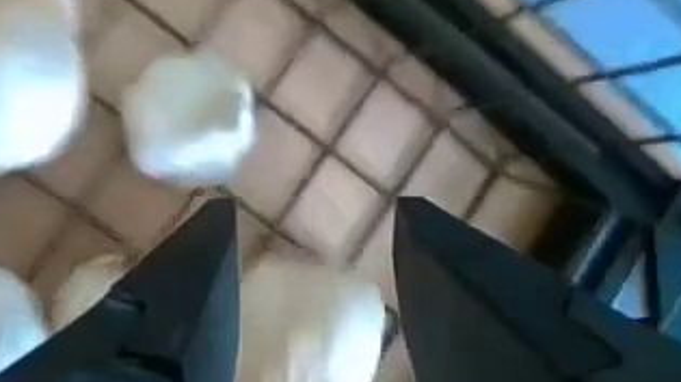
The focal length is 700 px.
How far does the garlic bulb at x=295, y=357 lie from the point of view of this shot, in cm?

Roughly 19.1 centimetres.

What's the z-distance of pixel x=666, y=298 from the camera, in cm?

The camera is 23.0 centimetres from pixel x=666, y=298.

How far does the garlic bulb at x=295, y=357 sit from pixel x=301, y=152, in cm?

Looks like 5.8 centimetres.

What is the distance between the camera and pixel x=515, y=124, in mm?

I'd estimate 221 millimetres.

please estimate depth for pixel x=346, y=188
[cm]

It's about 21.6 centimetres away.

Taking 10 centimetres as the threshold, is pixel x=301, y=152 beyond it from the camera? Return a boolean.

True

